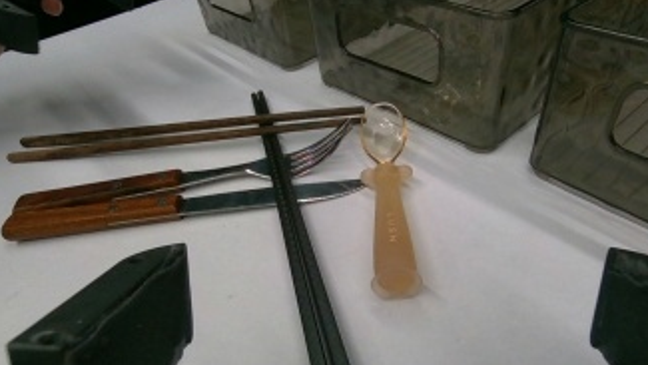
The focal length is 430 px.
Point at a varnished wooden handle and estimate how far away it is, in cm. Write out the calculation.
Pixel: (78, 220)
Opposite edges: (2, 228), (180, 206)
Size in pixels = sqrt((180 - 2)^2 + (228 - 206)^2) = 179 px
True size ≈ 10.1 cm
Depth = focal length * true size / size in pixels = 430 * 10.1 / 179 = 24.3 cm
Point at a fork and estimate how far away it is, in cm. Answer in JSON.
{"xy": [166, 182], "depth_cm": 24.9}
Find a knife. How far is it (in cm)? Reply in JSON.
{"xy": [134, 212], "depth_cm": 23.3}
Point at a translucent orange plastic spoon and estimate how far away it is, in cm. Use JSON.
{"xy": [397, 282], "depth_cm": 18.2}
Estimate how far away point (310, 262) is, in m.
0.198
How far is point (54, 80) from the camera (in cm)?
39.7
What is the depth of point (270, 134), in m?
0.277
